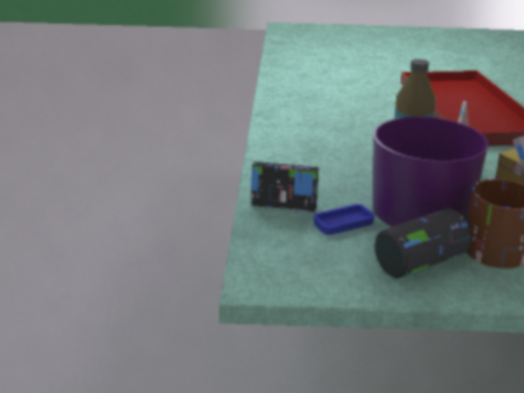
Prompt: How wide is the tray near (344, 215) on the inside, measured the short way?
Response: approximately 3.6 cm

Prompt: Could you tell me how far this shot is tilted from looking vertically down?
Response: approximately 62 deg

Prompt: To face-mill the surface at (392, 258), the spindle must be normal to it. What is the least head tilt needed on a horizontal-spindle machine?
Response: approximately 0 deg

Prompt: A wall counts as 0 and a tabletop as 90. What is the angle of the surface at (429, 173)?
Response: approximately 3 deg

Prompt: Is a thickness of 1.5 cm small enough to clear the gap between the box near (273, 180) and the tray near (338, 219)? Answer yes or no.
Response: yes

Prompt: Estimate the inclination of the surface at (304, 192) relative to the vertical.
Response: approximately 0 deg

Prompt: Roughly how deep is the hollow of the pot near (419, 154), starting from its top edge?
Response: approximately 12.1 cm

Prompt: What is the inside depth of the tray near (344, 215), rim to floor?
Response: approximately 0.8 cm

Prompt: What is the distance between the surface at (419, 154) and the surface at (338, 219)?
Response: approximately 19.3 cm

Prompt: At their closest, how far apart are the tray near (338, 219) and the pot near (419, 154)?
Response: approximately 1.1 cm

